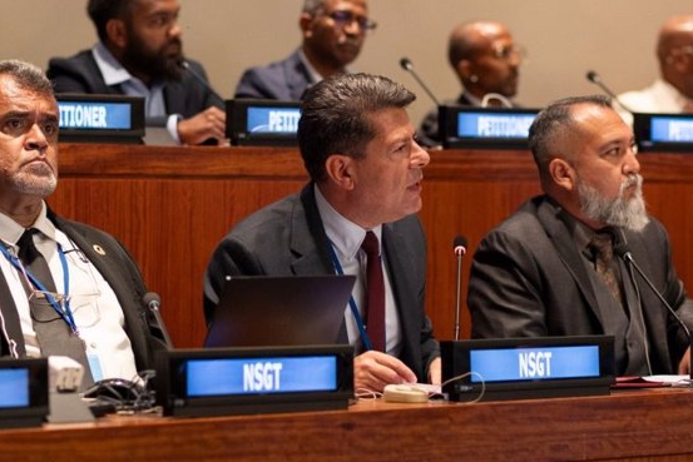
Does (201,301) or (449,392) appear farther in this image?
(201,301)

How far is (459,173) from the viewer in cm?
626

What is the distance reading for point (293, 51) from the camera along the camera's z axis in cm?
869

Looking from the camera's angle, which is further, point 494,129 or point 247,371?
point 494,129

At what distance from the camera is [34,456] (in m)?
3.03

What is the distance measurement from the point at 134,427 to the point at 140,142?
2773mm

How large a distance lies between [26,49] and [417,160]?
4.10m

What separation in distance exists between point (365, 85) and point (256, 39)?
14.8ft

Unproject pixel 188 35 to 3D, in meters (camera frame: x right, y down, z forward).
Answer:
(-0.63, -0.78, 9.13)

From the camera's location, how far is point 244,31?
9312mm

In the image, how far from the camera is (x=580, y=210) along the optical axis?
533cm

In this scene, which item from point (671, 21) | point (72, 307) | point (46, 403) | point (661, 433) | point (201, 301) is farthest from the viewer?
point (671, 21)

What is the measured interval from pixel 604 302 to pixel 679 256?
148 centimetres

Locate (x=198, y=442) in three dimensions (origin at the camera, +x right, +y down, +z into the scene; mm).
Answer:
(-208, 298, 3204)

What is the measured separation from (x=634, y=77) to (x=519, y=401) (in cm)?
703

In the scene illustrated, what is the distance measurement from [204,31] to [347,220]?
14.6 ft

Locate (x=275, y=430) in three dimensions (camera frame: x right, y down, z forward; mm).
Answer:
(-103, 288, 3287)

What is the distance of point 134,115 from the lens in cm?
588

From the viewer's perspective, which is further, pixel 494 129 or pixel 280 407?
pixel 494 129

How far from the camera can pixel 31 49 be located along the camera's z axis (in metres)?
8.75

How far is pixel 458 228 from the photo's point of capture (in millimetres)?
6232

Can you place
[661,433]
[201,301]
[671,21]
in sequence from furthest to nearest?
[671,21], [201,301], [661,433]

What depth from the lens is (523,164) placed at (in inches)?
249
